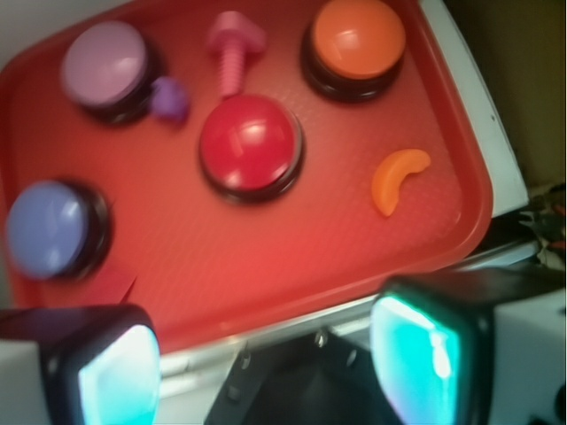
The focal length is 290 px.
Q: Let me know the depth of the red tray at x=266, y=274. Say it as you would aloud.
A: ten inches
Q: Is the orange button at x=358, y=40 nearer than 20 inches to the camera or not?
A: yep
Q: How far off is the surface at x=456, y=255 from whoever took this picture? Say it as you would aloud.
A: nine inches
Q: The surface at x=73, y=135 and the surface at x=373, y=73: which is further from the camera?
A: the surface at x=73, y=135
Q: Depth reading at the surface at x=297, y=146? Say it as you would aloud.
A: nine inches
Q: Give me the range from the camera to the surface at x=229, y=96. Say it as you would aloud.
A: ten inches
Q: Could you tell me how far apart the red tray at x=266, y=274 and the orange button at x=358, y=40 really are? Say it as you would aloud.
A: eight inches
